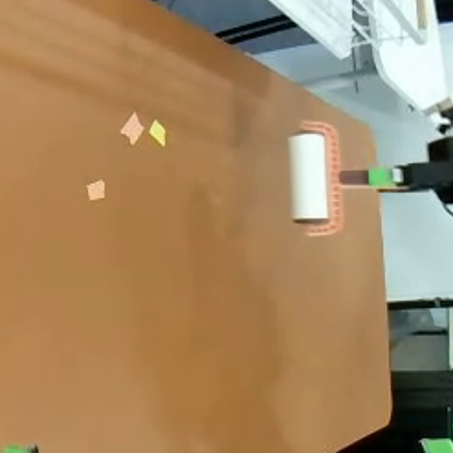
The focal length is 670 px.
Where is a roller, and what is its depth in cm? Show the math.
Pixel: (309, 145)
Opposite edges: (309, 132), (309, 222)
Span in pixels = 222 - 132 = 90 px
Real span ≈ 10.6 cm
Distance = focal length · real span / span in pixels = 670 · 10.6 / 90 = 78.9 cm
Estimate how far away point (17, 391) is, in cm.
50.4
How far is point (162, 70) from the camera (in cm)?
70.7
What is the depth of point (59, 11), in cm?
57.5
